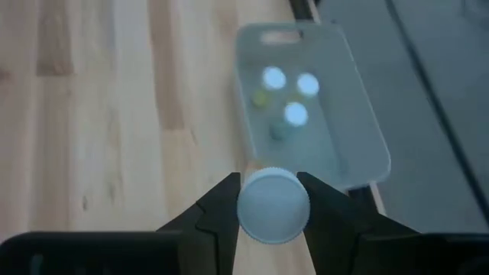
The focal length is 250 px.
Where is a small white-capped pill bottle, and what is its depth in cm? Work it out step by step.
Location: (273, 206)
Edges: (273, 167), (273, 244)
Apparent span = 244 - 167 = 77 px
Physical span ≈ 2.7 cm
Distance from the camera = focal length · physical span / apparent span = 250 · 2.7 / 77 = 8.8 cm
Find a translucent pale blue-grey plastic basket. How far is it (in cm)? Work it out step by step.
Location: (365, 134)
Edges: (241, 121), (365, 90)
Apparent span = √((365 - 241)² + (121 - 90)²) = 128 px
Physical span ≈ 15.0 cm
Distance from the camera = focal length · physical span / apparent span = 250 · 15.0 / 128 = 29.3 cm
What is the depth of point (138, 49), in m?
0.330
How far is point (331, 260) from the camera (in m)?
0.073
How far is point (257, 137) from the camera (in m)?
0.325
